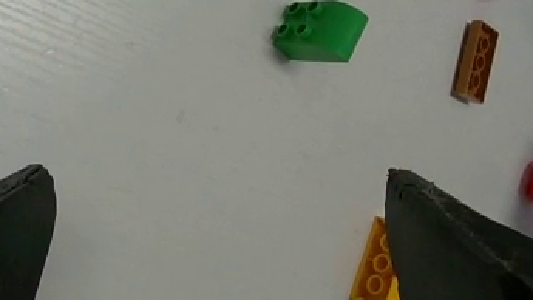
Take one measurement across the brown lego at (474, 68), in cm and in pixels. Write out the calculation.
True span ≈ 6.8 cm
Opposite edges: (467, 101), (484, 24)
Apparent span = √((484 - 467)² + (101 - 24)²) = 79 px
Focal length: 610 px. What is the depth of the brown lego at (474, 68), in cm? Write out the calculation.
Distance = focal length · true span / apparent span = 610 · 6.8 / 79 = 52.5 cm
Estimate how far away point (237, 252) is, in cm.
37.2
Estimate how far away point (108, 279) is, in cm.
31.8
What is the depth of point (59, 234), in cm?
29.8
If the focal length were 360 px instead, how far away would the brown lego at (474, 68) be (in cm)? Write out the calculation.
Distance = focal length · true span / apparent span = 360 · 6.8 / 79 = 31.0 cm
